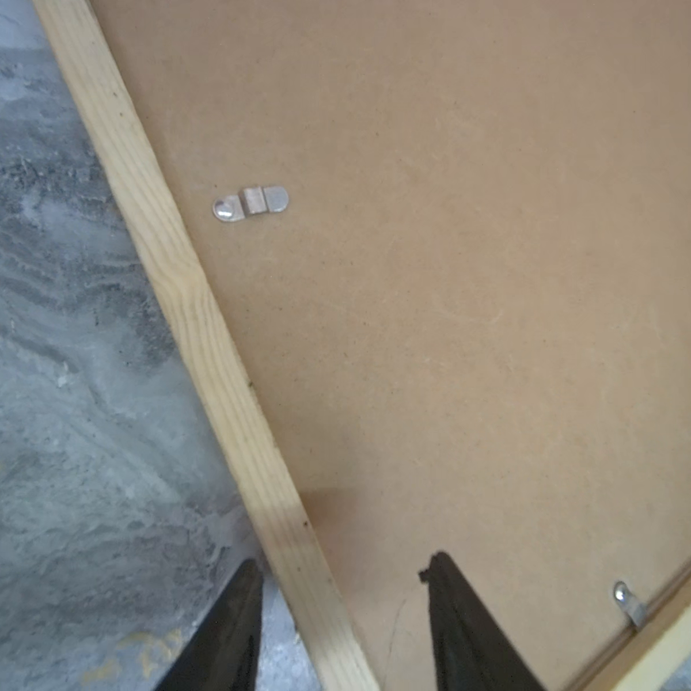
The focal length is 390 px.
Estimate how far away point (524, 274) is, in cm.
15.5
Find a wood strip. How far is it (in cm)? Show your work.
Pixel: (169, 260)
Endpoints: (181, 354), (229, 334)
Span in the image = sqrt((229 - 181)^2 + (354 - 334)^2) = 52 px
Physical span: about 1.4 cm
Depth = focal length * physical span / span in the image = 390 * 1.4 / 52 = 10.5 cm
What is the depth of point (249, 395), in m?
0.111
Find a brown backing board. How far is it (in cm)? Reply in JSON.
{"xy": [668, 339], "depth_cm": 17.6}
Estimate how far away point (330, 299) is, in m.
0.130
